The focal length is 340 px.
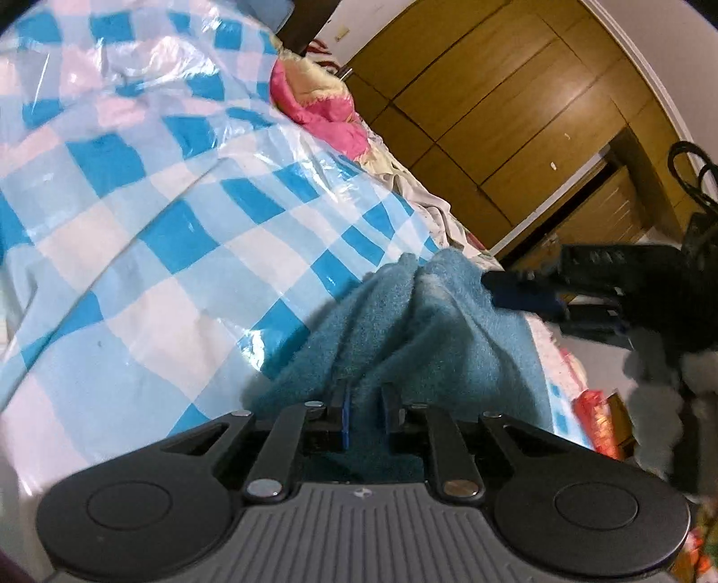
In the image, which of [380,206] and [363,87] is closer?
[380,206]

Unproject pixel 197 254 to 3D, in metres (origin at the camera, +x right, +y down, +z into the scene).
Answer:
(-0.102, -0.034, 0.190)

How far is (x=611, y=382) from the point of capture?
6.383 ft

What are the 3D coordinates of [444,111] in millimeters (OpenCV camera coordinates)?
(566, -1326, 1912)

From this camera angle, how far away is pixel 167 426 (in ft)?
0.345

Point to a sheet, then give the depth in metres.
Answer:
(157,224), 0.179 metres

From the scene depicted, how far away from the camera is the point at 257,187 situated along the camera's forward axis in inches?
12.05

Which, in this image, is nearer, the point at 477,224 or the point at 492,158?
the point at 492,158

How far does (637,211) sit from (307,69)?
125.22 inches

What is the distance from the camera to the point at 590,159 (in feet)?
6.072

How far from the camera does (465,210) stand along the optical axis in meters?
2.217

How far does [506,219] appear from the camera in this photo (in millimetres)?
2193

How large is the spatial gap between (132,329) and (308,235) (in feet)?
0.703

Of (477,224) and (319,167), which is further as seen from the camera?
(477,224)

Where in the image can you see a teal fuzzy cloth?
(404,323)

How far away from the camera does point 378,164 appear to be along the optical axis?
0.955 m

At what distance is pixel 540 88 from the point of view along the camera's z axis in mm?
1666

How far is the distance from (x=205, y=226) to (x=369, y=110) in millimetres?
2222

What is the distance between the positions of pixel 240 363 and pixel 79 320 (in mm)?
86
